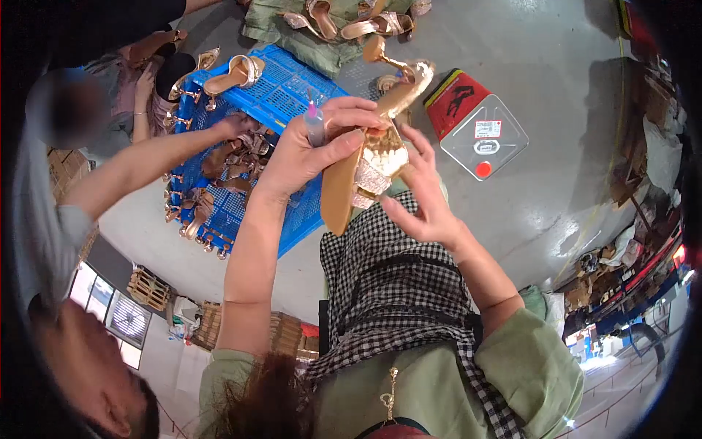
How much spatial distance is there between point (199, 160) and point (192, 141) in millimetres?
511

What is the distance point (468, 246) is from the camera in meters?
0.290

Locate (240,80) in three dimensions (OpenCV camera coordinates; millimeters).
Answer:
(-294, -338, 439)

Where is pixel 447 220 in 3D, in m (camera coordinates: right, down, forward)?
(0.116, 0.010, 0.271)

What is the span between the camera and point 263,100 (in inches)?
18.52

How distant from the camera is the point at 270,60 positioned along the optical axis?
59.4 cm

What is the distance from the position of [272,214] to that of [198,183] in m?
1.038

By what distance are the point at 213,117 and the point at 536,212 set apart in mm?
1851

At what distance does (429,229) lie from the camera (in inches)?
10.24

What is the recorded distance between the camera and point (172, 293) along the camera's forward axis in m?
5.616

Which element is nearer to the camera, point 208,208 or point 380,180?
point 380,180

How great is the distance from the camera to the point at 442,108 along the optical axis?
65.9 centimetres

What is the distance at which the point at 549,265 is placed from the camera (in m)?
1.697

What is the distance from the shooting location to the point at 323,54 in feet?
2.243

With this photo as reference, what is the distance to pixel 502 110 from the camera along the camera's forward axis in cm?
48.7

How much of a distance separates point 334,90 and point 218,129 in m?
0.500

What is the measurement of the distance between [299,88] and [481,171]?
0.655m

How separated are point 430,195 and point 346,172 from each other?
0.103 meters

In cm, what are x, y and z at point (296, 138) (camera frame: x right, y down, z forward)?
(-5.9, -7.3, 20.5)
